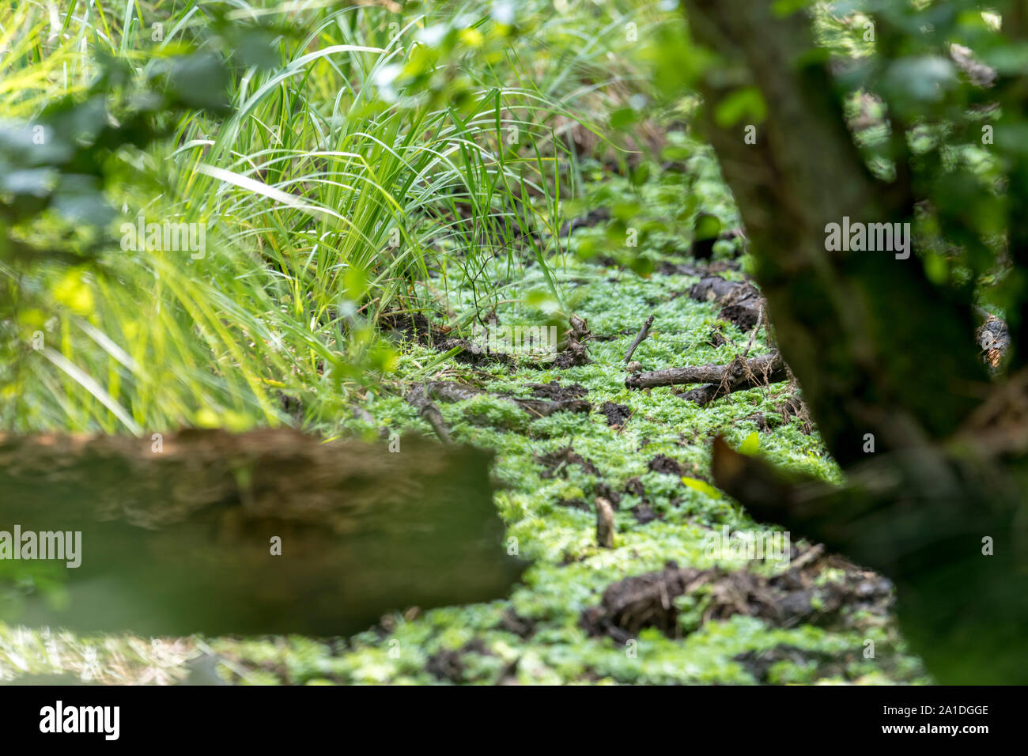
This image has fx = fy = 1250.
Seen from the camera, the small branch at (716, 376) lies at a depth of 9.5ft.
